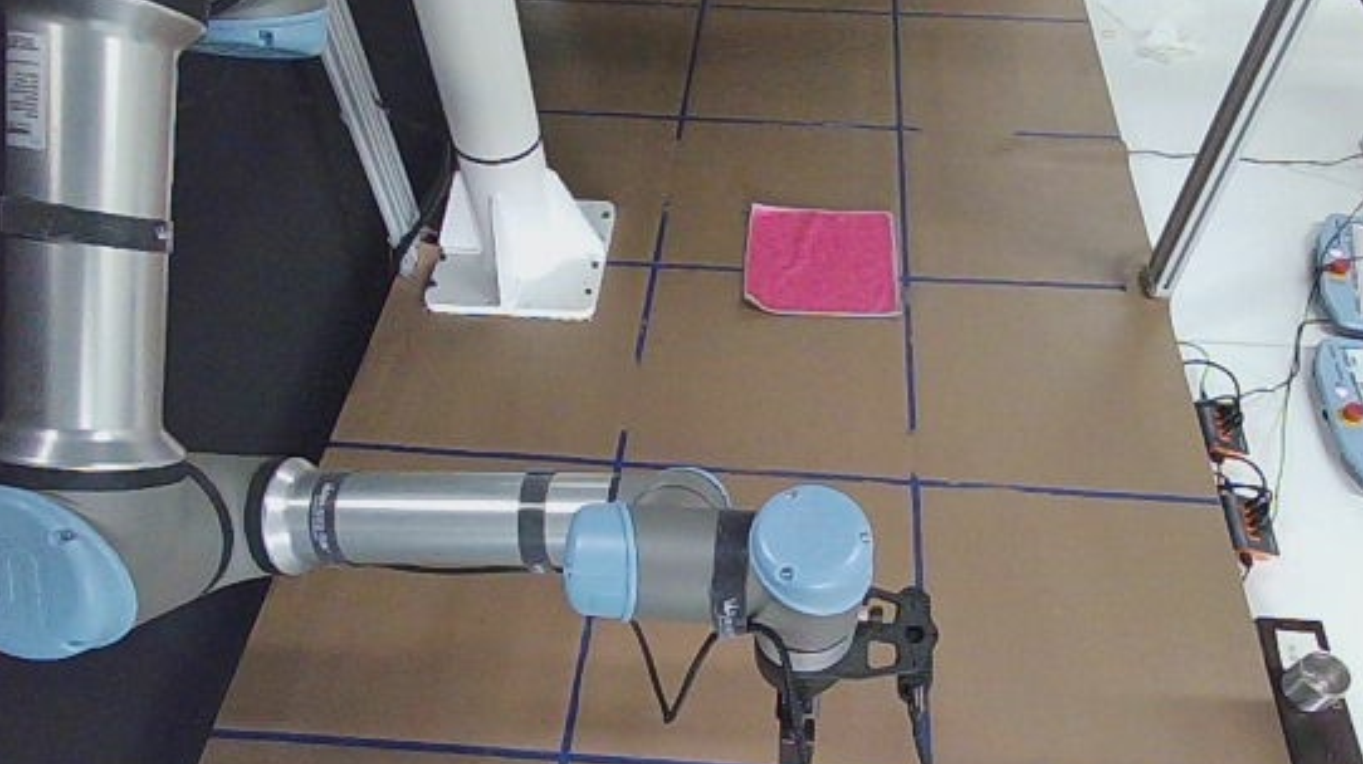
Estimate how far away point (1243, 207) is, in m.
1.725
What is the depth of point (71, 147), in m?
0.540
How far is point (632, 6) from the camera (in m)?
1.941
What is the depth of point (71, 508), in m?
0.565
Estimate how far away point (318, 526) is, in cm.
71.4
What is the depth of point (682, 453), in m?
1.267
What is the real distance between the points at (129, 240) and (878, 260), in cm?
111.6
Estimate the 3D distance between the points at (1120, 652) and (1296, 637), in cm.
24.1
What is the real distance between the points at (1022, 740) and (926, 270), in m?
0.768
